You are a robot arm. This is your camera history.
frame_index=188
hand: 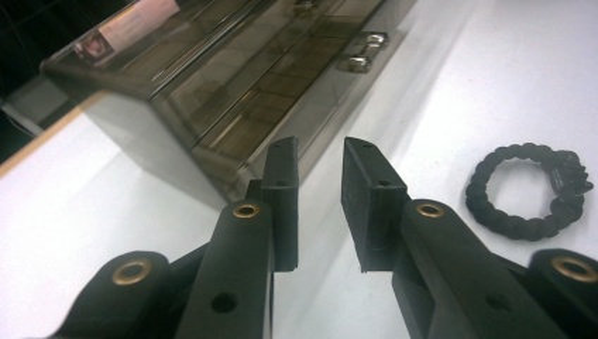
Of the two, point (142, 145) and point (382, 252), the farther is point (142, 145).
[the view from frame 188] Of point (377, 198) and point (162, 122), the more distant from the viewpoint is point (162, 122).
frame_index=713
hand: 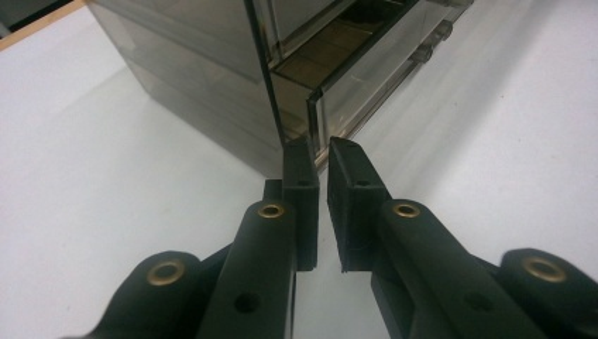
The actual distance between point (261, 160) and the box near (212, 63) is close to five centimetres.
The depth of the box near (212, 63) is eleven centimetres.
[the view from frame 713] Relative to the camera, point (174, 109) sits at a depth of eighteen centimetres.
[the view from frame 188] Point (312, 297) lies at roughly sixteen centimetres from the camera.
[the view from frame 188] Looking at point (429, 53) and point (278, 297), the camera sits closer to point (278, 297).
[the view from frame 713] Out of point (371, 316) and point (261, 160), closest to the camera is point (371, 316).
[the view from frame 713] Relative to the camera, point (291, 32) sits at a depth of nine centimetres.
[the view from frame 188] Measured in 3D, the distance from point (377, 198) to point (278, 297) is eleven centimetres.
